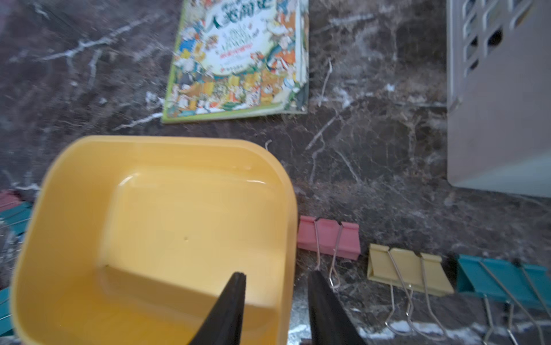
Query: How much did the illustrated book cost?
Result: I can't tell the book's price from a photo.
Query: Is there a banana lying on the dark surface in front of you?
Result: No, there is no banana on the surface.
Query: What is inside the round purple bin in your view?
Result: The bin is yellow, not purple, and looks empty.
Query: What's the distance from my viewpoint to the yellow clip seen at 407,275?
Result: 14.2 centimetres
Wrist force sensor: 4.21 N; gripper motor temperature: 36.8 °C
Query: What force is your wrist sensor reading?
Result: My wrist force sensor is reading 4.21 N.
